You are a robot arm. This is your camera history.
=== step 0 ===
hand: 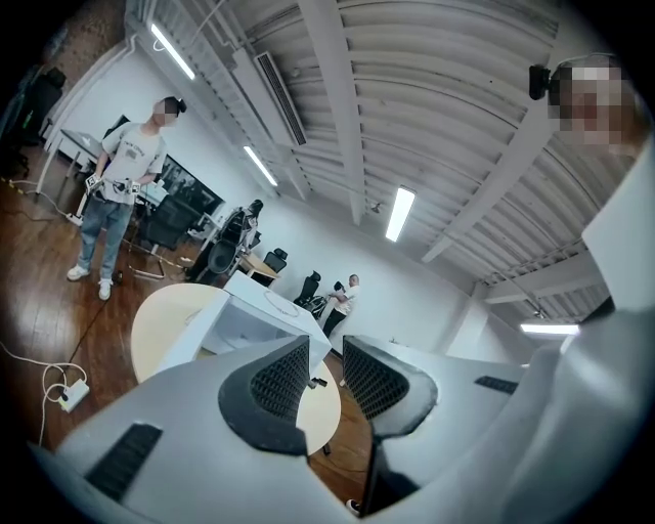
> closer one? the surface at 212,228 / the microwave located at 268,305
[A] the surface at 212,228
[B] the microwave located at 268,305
[B] the microwave located at 268,305
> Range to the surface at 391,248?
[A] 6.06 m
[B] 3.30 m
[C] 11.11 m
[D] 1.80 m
[B] 3.30 m
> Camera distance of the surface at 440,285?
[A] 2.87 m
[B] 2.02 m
[A] 2.87 m
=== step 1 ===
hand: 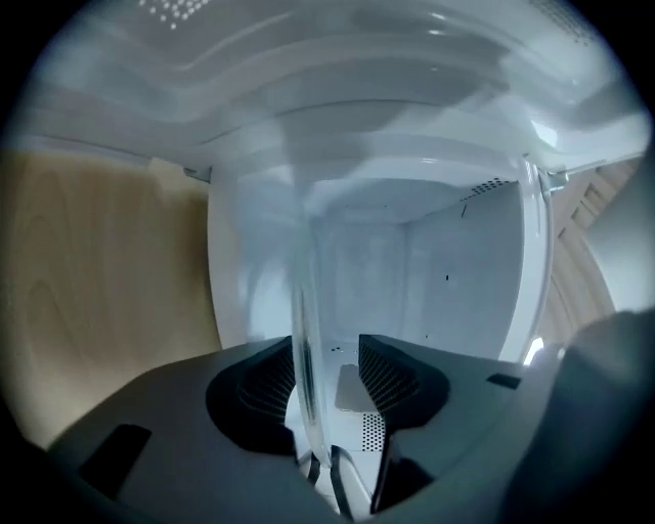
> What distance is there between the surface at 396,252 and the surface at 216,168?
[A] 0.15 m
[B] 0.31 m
[B] 0.31 m
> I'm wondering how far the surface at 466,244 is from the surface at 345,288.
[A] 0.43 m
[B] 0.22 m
[B] 0.22 m
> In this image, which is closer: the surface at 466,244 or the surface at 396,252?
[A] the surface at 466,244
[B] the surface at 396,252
[A] the surface at 466,244
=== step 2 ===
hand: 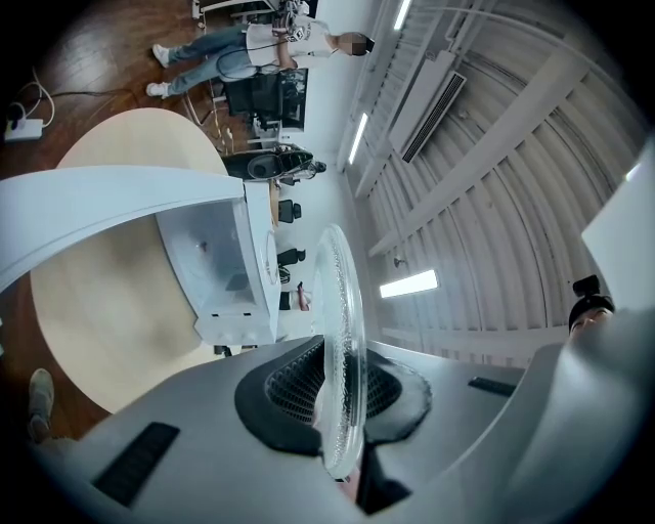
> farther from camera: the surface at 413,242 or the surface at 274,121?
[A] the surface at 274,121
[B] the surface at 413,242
[A] the surface at 274,121
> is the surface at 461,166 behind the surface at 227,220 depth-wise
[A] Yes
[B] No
[A] Yes
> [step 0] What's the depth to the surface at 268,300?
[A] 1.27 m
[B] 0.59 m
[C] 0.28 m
[B] 0.59 m
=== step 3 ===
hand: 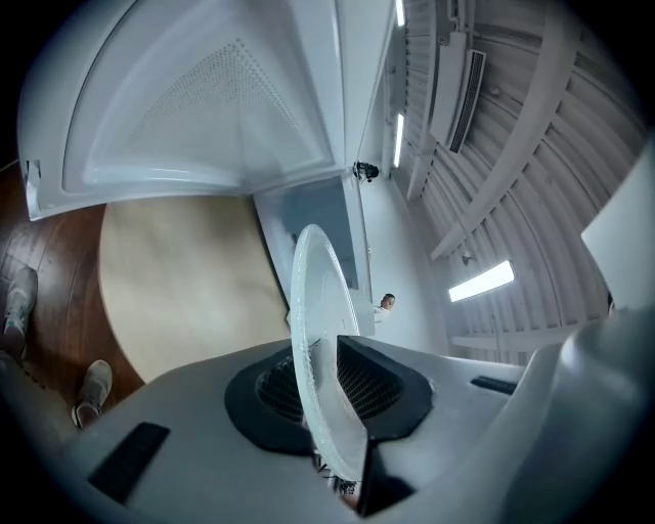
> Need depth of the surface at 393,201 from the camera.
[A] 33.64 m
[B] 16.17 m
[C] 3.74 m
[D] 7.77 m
[C] 3.74 m
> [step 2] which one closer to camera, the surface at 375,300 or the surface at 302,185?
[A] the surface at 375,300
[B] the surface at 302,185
[A] the surface at 375,300
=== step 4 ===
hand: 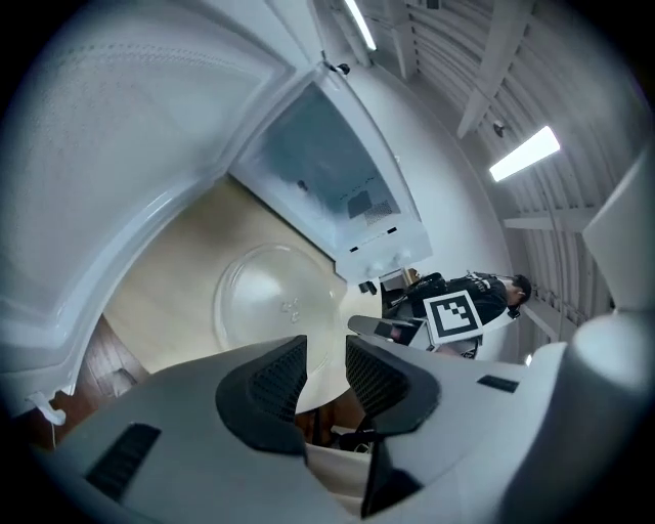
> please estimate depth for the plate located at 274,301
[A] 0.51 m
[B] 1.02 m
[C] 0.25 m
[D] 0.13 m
[C] 0.25 m
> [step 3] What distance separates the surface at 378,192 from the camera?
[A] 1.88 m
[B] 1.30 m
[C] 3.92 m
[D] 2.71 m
[C] 3.92 m
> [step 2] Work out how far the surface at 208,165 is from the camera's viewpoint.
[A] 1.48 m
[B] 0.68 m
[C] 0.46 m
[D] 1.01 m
[C] 0.46 m
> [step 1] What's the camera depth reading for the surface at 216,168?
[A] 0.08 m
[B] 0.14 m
[A] 0.08 m
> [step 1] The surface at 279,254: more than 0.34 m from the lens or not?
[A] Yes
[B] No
[B] No
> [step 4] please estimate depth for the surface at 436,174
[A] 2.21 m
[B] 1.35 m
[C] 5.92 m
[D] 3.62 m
[A] 2.21 m
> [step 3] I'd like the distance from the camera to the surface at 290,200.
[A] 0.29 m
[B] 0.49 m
[B] 0.49 m
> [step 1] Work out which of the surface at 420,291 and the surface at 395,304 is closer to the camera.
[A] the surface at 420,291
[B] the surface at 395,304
[A] the surface at 420,291
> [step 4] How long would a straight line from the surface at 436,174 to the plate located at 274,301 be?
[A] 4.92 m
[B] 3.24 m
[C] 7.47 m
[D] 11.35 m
[B] 3.24 m
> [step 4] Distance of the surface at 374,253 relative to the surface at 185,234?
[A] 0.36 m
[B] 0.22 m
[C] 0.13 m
[A] 0.36 m
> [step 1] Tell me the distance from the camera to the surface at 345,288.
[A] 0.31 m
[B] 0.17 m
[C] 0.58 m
[A] 0.31 m
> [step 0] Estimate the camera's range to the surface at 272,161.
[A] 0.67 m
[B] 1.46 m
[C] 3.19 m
[C] 3.19 m
